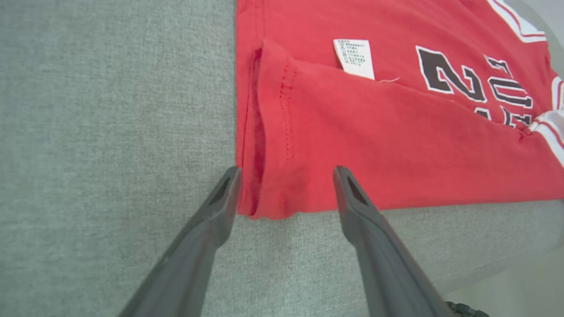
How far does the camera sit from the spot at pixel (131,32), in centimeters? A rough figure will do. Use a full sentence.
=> The distance between the lens and the spot at pixel (131,32) is 11 centimeters.
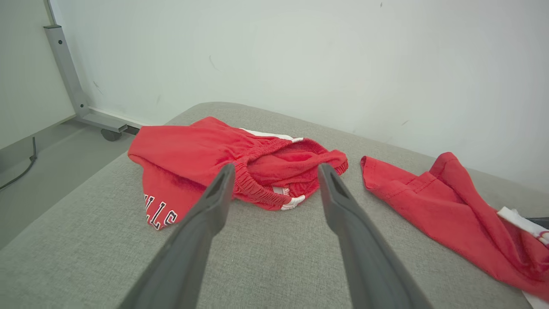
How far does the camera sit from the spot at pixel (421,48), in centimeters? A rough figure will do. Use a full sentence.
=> The distance between the lens and the spot at pixel (421,48) is 46 centimeters.
